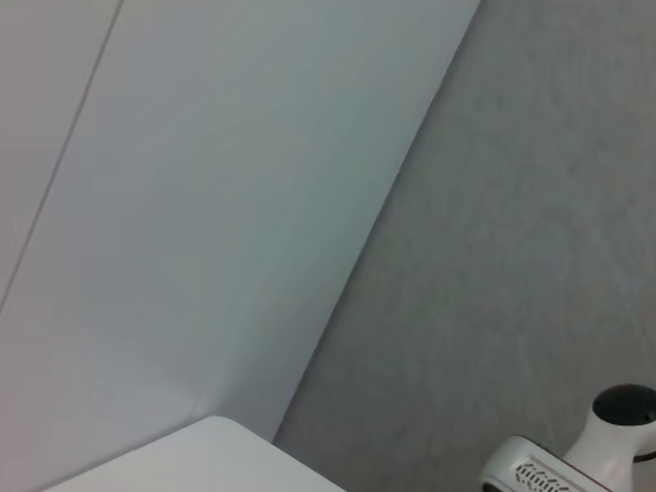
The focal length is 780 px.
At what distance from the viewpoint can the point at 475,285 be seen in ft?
3.776

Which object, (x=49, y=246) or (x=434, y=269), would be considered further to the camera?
(x=434, y=269)

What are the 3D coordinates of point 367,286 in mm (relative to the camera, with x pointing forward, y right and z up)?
(1202, 61, -63)

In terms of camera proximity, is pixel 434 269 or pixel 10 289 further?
pixel 434 269

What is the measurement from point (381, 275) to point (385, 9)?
1.585ft

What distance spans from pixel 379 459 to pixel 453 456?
0.379ft

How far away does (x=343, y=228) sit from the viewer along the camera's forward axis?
103.8 centimetres

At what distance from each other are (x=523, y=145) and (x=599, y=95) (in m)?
0.115

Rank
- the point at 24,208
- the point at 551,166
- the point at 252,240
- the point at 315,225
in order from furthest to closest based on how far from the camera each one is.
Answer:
the point at 551,166 > the point at 315,225 > the point at 252,240 > the point at 24,208

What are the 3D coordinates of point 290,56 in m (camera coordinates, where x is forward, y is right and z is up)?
(0.663, -0.032, 0.162)

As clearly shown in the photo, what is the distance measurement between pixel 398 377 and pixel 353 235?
0.247m

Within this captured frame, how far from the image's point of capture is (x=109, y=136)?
487mm

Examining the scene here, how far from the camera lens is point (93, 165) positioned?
48.6 centimetres

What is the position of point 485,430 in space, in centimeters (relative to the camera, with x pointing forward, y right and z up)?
(116.5, 23.0, -27.0)

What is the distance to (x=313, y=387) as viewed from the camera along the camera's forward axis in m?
1.246

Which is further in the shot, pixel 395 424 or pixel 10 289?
pixel 395 424

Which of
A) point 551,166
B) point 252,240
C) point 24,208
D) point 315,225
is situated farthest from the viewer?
point 551,166

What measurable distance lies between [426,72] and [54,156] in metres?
0.681

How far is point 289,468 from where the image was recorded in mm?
865

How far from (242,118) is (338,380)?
26.84 inches

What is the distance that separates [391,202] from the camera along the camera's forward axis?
117.6cm

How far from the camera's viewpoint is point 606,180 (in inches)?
42.63

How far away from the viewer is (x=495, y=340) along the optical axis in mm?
1148
